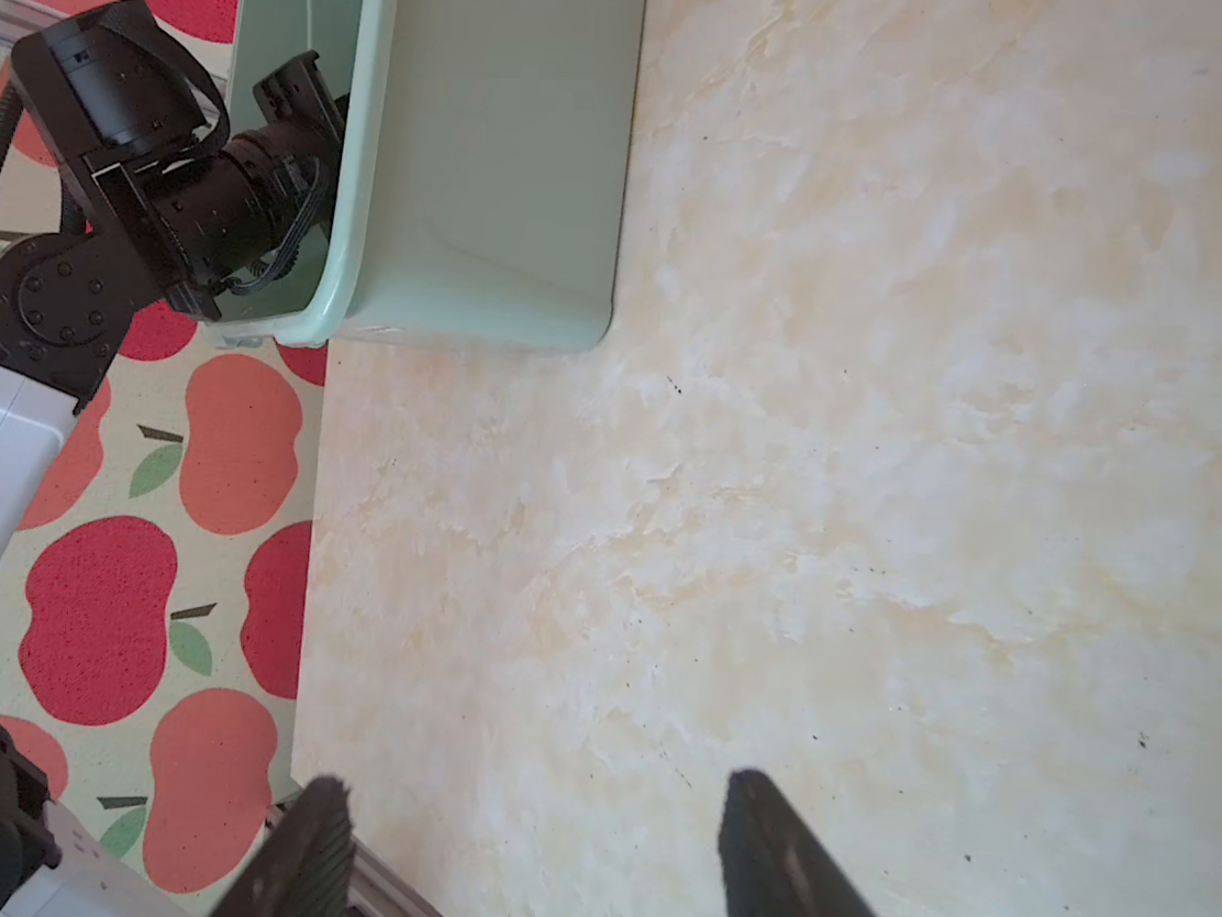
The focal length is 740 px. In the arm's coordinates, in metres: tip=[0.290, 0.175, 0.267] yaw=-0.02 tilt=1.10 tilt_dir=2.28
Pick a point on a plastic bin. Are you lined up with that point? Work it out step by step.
Plastic bin: at (495, 105)
Going straight down, the gripper lands at: (1127, 680)
Offset right in the picture ≈ -0.196 m
Offset up in the picture ≈ 0.263 m
Picture right, in the arm's axes = (cos(yaw), sin(yaw)) = (cos(-0.02), sin(-0.02)) = (1.000, -0.020)
Picture up, in the arm's axes = (-sin(yaw), cos(yaw)) = (0.020, 1.000)
Move = offset right * picture right + offset up * picture up = -0.196 * (1.000, -0.020) + 0.263 * (0.020, 1.000) = (-0.191, 0.267) m
Target = tip + move = (0.290, 0.175) + (-0.191, 0.267) = (0.099, 0.442) m
Distance to move = sqrt((-0.191)^2 + 0.267^2) = 0.328 m
Lined up (within 0.02 m)? 0.328 >= 0.02, so no
